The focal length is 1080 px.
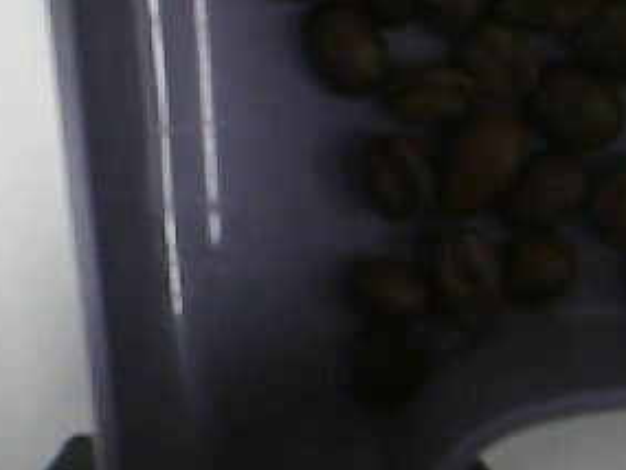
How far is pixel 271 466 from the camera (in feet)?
0.461

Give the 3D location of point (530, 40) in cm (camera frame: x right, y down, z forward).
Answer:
(2.6, -2.4, 13.3)

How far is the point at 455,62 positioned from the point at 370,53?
0.011m

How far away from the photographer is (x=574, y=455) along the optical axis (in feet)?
0.457

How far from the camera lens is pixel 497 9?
0.430 ft

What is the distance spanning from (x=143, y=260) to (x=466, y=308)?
0.134 ft

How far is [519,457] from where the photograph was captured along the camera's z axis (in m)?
0.140

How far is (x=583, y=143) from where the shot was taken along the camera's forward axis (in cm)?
13.3

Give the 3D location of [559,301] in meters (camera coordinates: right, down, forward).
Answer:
(0.031, 0.008, 0.137)

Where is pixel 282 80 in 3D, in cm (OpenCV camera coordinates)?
(-0.4, -1.9, 13.4)

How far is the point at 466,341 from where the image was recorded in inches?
5.38

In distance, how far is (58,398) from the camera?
0.467 feet

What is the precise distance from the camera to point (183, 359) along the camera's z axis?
0.456ft

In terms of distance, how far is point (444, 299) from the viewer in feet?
0.441

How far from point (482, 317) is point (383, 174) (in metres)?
0.021

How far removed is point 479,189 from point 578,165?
0.013 metres

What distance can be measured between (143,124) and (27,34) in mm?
18
